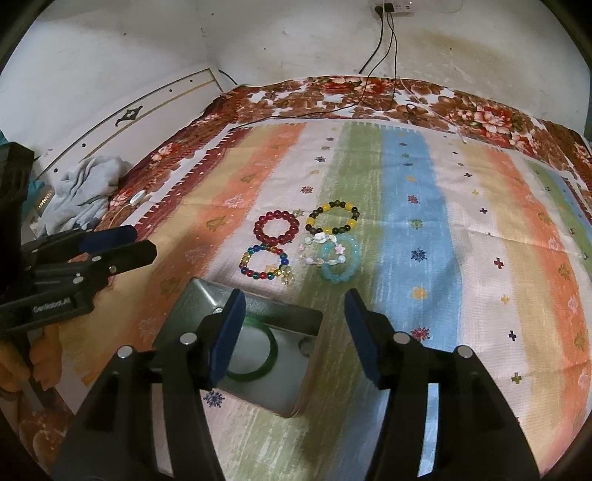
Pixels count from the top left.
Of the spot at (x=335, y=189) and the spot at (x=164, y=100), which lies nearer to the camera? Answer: The spot at (x=335, y=189)
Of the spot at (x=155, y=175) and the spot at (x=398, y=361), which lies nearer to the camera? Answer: The spot at (x=398, y=361)
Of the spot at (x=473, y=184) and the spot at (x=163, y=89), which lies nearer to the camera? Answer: The spot at (x=473, y=184)
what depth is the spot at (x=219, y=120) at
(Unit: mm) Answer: 795mm
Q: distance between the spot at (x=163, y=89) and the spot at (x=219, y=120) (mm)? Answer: 375mm
